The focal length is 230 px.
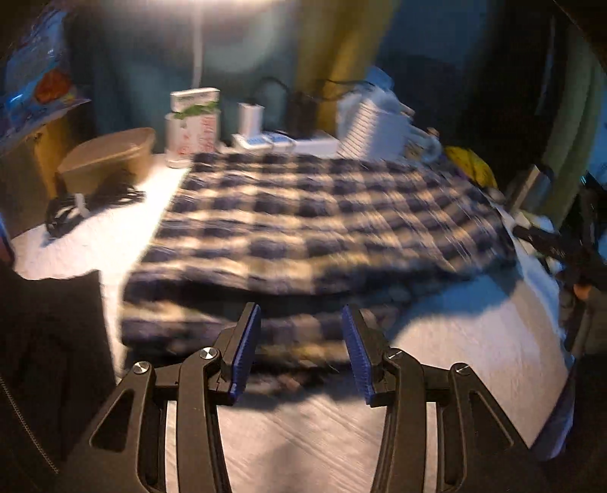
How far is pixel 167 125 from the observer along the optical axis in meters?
0.298

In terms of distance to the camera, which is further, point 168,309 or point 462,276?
point 462,276

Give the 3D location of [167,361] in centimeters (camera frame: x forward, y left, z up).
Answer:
(12.6, 9.0, -7.6)

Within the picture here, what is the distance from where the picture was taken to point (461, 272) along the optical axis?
19.2cm

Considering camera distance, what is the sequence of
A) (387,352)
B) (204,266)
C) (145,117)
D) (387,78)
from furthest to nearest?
(387,78) > (145,117) > (204,266) > (387,352)

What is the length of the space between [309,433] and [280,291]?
0.100m

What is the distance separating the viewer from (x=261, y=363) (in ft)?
0.441

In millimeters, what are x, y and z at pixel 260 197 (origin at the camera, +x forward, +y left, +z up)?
(250, 44, 57)

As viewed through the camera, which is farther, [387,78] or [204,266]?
[387,78]

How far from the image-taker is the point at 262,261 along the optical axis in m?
0.169

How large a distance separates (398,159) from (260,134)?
0.851 feet

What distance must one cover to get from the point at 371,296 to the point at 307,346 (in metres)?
0.069

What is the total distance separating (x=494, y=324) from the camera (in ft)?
0.625

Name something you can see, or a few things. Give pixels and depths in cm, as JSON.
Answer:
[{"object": "tan bowl", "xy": [110, 159], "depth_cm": 21.0}, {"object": "white table", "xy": [311, 435], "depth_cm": 11.6}, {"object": "plaid pants", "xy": [318, 224], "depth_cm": 23.3}]

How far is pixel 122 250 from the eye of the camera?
0.186 metres

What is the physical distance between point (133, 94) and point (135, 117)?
0.044m

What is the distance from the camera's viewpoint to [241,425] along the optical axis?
11.5cm

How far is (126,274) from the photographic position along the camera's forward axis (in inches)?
6.69
